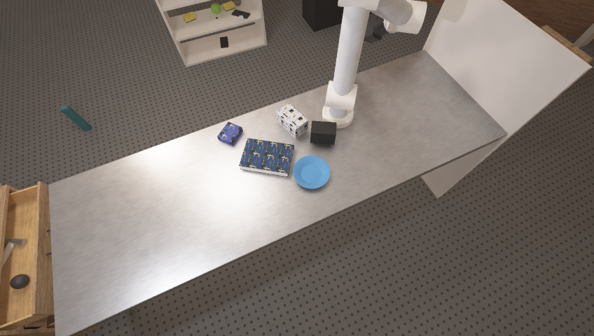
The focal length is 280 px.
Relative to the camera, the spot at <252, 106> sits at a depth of 219cm.
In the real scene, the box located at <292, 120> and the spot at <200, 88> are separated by 144cm, point to point.
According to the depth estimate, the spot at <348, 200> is 105cm from the camera.
